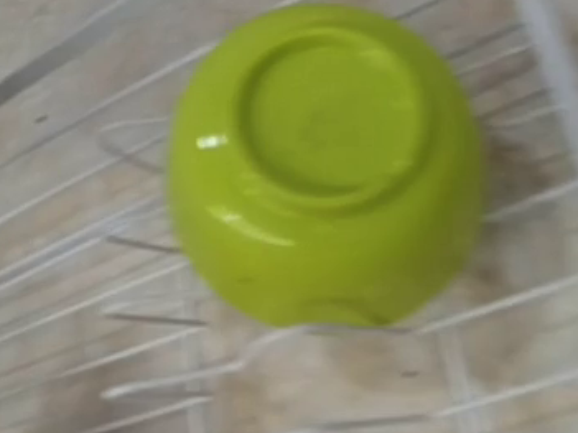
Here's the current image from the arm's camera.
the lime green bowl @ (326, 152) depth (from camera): 24.2 centimeters.
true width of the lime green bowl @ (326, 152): 9.7 centimeters.
